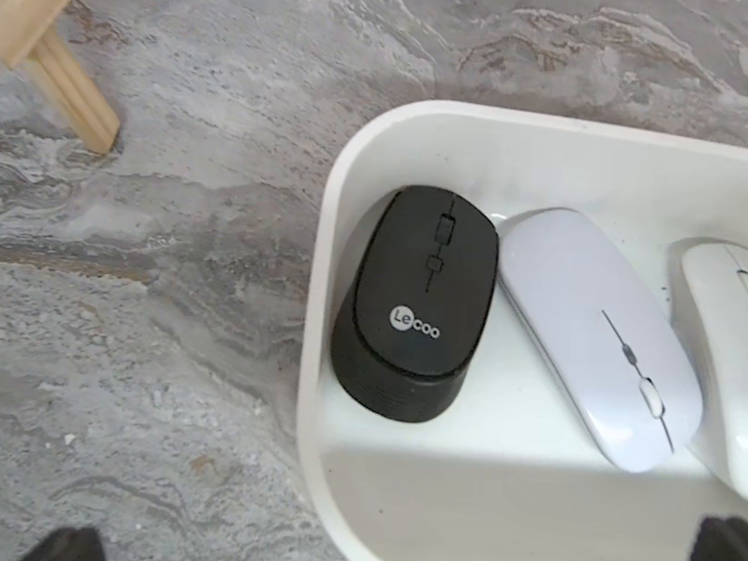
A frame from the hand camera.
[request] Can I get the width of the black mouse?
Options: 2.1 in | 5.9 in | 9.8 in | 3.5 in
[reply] 2.1 in
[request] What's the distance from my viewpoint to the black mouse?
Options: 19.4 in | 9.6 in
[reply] 9.6 in
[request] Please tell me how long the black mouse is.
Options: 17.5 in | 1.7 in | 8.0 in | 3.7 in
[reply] 3.7 in
